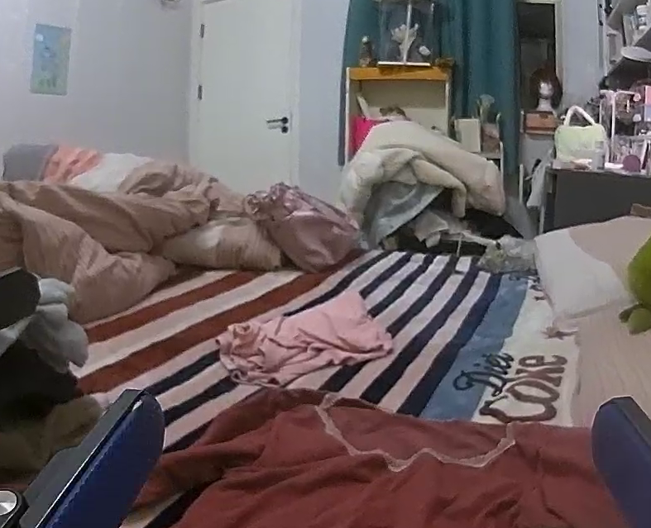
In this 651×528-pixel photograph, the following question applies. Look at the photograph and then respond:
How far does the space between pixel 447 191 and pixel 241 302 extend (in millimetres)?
1238

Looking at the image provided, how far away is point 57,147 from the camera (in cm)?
136.0

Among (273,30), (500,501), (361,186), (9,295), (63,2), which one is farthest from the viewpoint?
(273,30)

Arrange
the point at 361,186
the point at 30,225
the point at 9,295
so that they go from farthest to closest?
the point at 361,186 > the point at 30,225 > the point at 9,295

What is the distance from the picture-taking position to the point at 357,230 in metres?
1.42

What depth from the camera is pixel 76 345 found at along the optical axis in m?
0.53

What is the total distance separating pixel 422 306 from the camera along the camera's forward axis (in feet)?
3.45

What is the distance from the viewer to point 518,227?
206.9cm

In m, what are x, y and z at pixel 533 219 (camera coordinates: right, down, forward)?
(0.799, -0.171, 1.842)

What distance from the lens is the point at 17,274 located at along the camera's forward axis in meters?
0.17

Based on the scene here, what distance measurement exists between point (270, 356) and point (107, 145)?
284.3 cm

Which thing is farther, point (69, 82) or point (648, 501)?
point (69, 82)

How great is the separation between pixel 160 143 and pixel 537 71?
264.2 centimetres

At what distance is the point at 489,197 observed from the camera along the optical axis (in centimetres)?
203.0

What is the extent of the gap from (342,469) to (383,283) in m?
0.77

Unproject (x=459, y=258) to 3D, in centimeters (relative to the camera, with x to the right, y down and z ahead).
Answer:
(38.9, -1.6, 145.0)

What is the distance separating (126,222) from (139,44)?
272.7 centimetres

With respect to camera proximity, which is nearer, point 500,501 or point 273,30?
point 500,501

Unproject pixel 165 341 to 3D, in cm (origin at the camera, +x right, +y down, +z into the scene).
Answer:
(-28.0, 13.5, 85.2)

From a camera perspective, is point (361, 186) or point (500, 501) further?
point (361, 186)

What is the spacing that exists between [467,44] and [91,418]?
2.94 meters

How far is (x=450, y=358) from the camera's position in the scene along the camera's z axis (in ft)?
2.59

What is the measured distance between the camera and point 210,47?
142.01 inches
